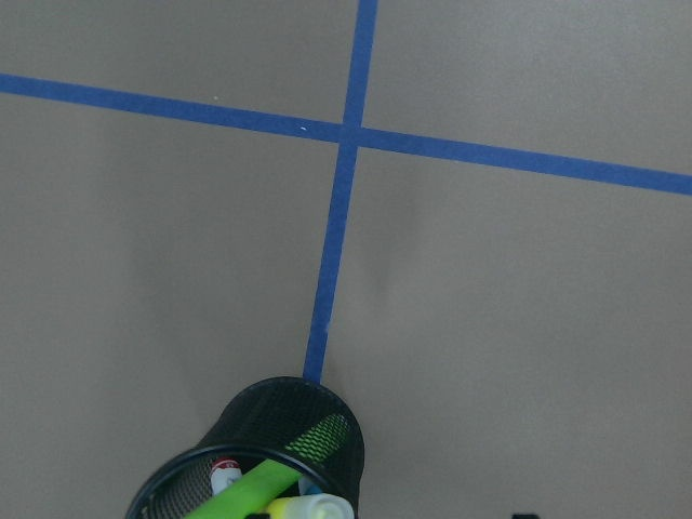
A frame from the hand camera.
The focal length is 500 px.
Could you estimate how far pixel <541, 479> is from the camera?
About 10 in.
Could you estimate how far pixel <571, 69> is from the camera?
About 10 in.
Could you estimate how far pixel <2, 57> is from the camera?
About 11 in.
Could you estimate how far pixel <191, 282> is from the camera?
About 11 in.
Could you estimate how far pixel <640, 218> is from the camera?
About 10 in.
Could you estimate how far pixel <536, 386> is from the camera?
About 10 in.
